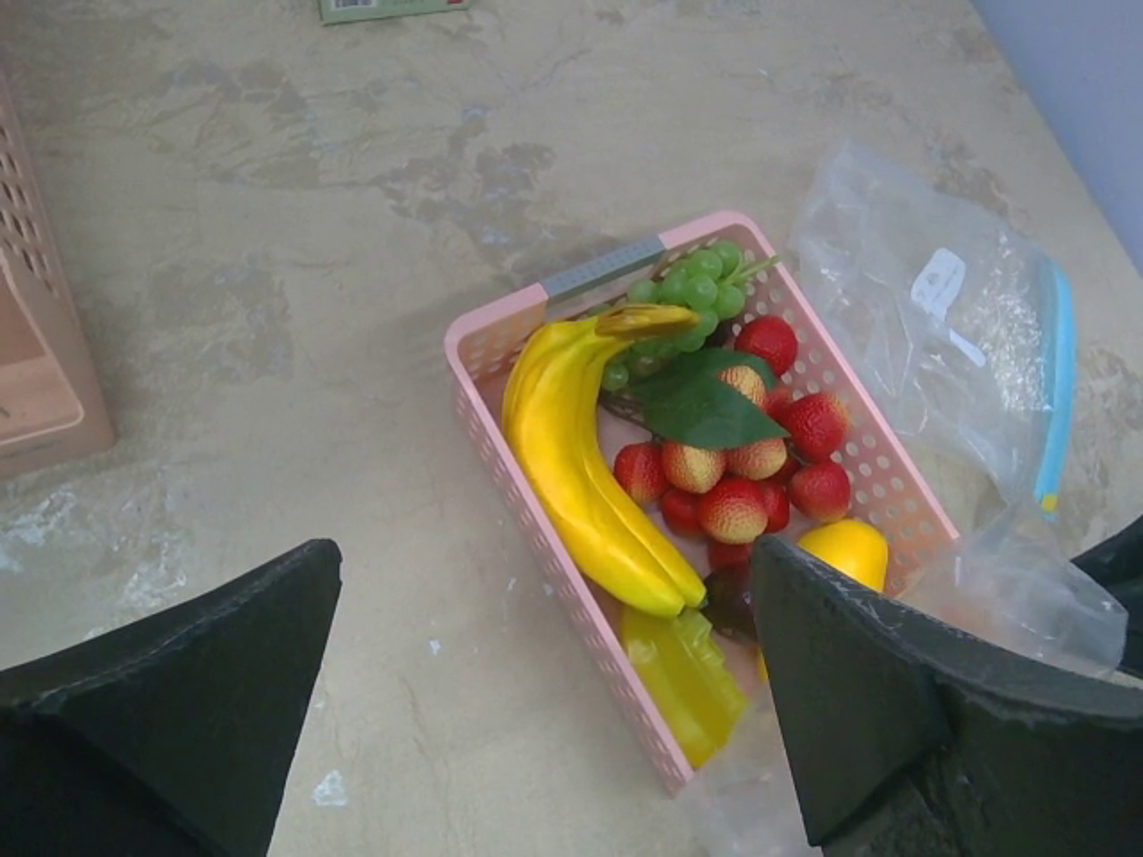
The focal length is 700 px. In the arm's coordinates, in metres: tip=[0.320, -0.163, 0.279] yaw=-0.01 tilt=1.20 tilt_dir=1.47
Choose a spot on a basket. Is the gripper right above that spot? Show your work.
Basket: pixel (486, 340)
Spot straight below the gripper: (449, 640)
Gap right in the picture ≈ 0.004 m
Gap up in the picture ≈ 0.150 m
Picture right, in the arm's axes = (cos(yaw), sin(yaw)) = (cos(-0.01), sin(-0.01)) = (1.000, -0.010)
Picture up, in the arm's axes = (-sin(yaw), cos(yaw)) = (0.010, 1.000)
Move = gap right · picture right + gap up · picture up = 0.004 · (1.000, -0.010) + 0.150 · (0.010, 1.000) = (0.005, 0.150) m
New position = tip + move = (0.320, -0.163) + (0.005, 0.150) = (0.325, -0.013) m
Distance to move = √(0.005² + 0.150²) = 0.150 m
Lined up (within 0.02 m)? 0.150 ≥ 0.02, so no
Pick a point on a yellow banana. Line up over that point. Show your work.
Yellow banana: pixel (613, 540)
Spot straight below the gripper: (449, 640)
Gap right in the picture ≈ 0.075 m
Gap up in the picture ≈ 0.047 m
Picture right, in the arm's axes = (cos(yaw), sin(yaw)) = (cos(-0.01), sin(-0.01)) = (1.000, -0.010)
Picture up, in the arm's axes = (-sin(yaw), cos(yaw)) = (0.010, 1.000)
Move = gap right · picture right + gap up · picture up = 0.075 · (1.000, -0.010) + 0.047 · (0.010, 1.000) = (0.075, 0.046) m
New position = tip + move = (0.320, -0.163) + (0.075, 0.046) = (0.395, -0.117) m
Distance to move = √(0.075² + 0.046²) = 0.088 m
Lined up already (within 0.02 m)? 0.088 ≥ 0.02, so no
